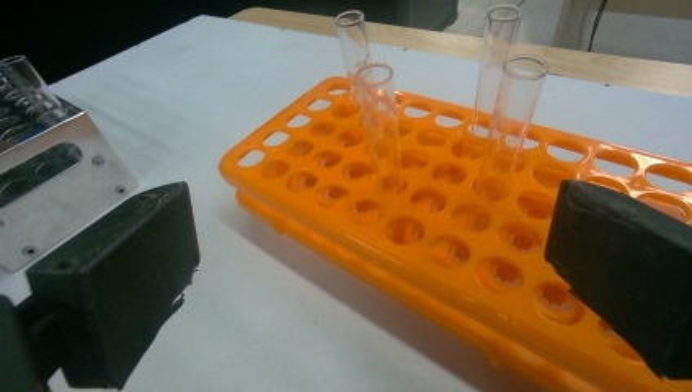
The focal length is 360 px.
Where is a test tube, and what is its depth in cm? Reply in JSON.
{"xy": [524, 69], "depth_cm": 12.8}
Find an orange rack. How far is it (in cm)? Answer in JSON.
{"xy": [446, 247], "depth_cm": 16.0}
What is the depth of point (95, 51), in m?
0.676
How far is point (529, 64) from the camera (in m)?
0.129
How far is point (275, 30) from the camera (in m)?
0.505
